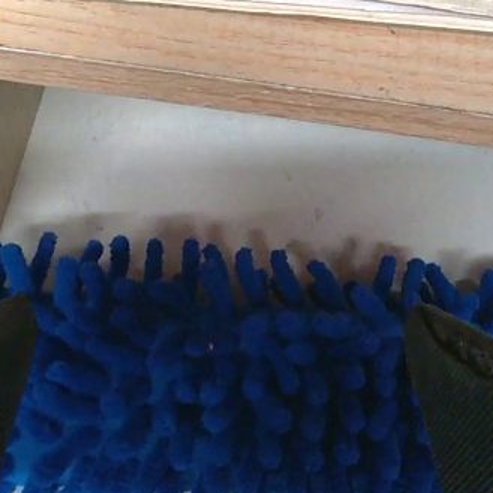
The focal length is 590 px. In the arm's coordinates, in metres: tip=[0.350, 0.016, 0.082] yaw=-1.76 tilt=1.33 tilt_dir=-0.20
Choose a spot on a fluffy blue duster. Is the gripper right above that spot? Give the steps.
Fluffy blue duster: at (216, 384)
Spot straight below the gripper: (215, 348)
Error right in the picture ≈ 0.001 m
Error up in the picture ≈ -0.011 m
Picture right, in the arm's axes = (cos(yaw), sin(yaw)) = (cos(-1.76), sin(-1.76)) = (-0.188, -0.982)
Picture up, in the arm's axes = (-sin(yaw), cos(yaw)) = (0.982, -0.188)
Move = error right · picture right + error up · picture up = 0.001 · (-0.188, -0.982) + (-0.011) · (0.982, -0.188) = (-0.011, 0.001) m
Target = tip + move = (0.350, 0.016) + (-0.011, 0.001) = (0.339, 0.017) m
Distance to move = √((-0.011)² + 0.001²) = 0.011 m
Lined up (within 0.02 m)? 0.011 < 0.02, so yes
